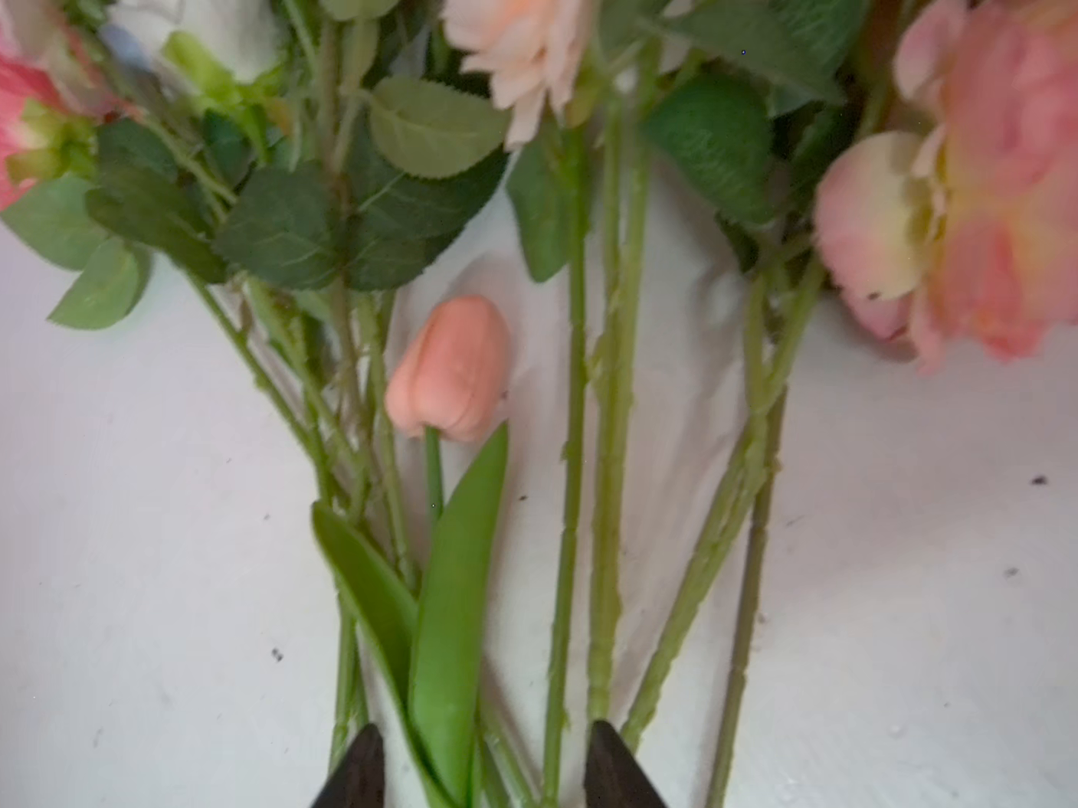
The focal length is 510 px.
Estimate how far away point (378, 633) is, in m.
0.154
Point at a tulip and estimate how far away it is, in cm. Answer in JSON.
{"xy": [450, 369], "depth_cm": 15.1}
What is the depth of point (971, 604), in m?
0.124
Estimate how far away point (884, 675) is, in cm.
12.9
